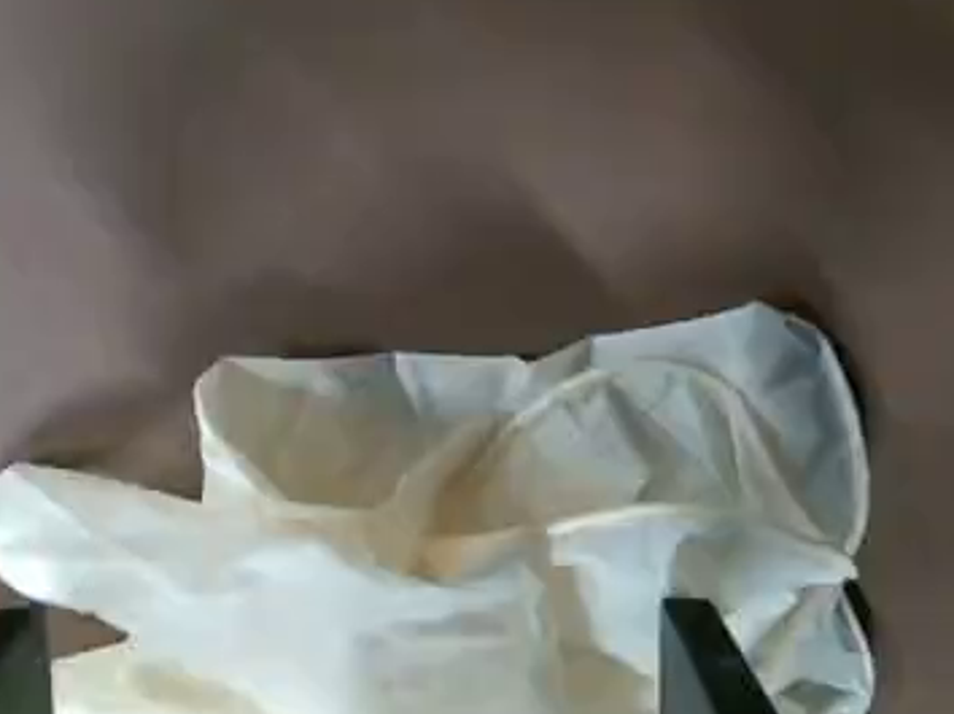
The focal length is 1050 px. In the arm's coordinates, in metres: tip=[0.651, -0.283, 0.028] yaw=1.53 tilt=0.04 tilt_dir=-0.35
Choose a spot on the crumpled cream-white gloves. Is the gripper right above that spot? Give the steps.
Crumpled cream-white gloves: at (446, 621)
Going straight down, the gripper lands at: (364, 612)
Offset right in the picture ≈ 0.012 m
Offset up in the picture ≈ 0.000 m
Picture right, in the arm's axes = (cos(yaw), sin(yaw)) = (cos(1.53), sin(1.53)) = (0.041, 0.999)
Picture up, in the arm's axes = (-sin(yaw), cos(yaw)) = (-0.999, 0.041)
Move = offset right × picture right + offset up × picture up = 0.012 × (0.041, 0.999) + 0.000 × (-0.999, 0.041) = (0.000, 0.012) m
Target = tip + move = (0.651, -0.283) + (0.000, 0.012) = (0.651, -0.271) m
Distance to move = √(0.000² + 0.012²) = 0.012 m
Lined up (within 0.02 m)? 0.012 < 0.02, so yes
